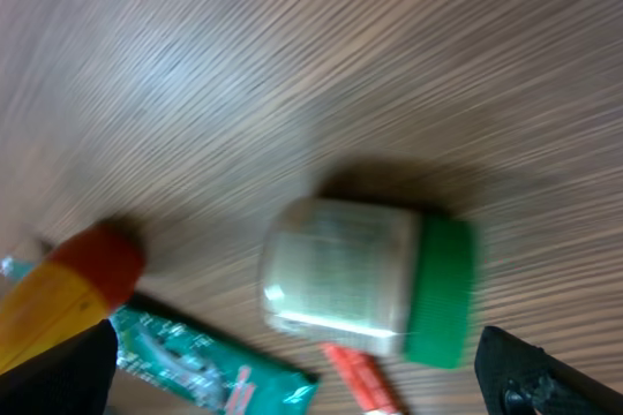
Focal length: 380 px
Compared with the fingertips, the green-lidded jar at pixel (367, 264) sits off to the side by 29 millimeters right.
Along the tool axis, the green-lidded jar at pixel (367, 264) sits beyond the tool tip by 59 millimeters.
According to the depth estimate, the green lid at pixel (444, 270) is 150 millimeters from the camera.
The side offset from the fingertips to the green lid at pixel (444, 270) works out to 59 millimeters right.
